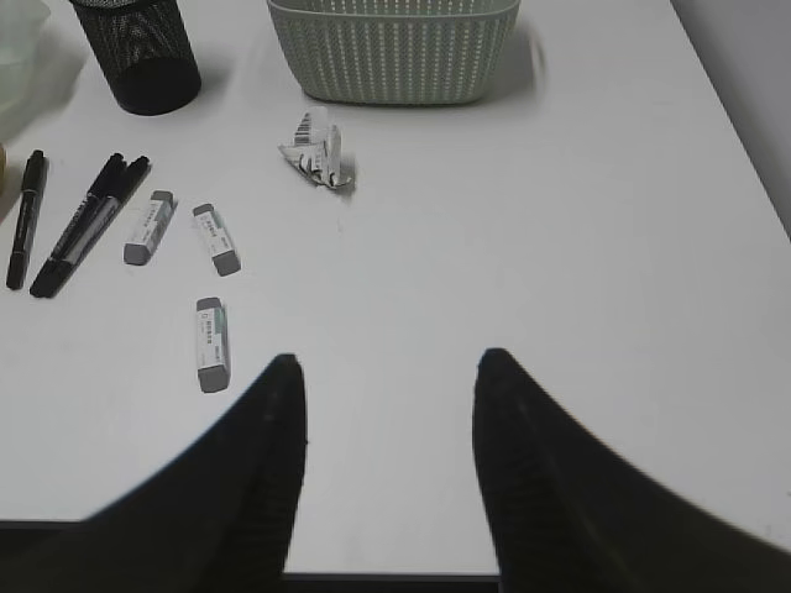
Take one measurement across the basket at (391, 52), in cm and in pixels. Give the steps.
True span ≈ 16.9 cm
Edge pixels: (284, 52), (501, 52)
Apparent span = 501 − 284 = 217 px
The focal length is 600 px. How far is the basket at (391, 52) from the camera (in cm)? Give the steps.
Distance = focal length × true span / apparent span = 600 × 16.9 / 217 = 46.7 cm
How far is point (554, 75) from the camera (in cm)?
52.9
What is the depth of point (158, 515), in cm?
6.8
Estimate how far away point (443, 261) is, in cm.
41.0
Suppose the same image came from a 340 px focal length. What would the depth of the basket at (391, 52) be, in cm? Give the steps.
Distance = focal length × true span / apparent span = 340 × 16.9 / 217 = 26.5 cm
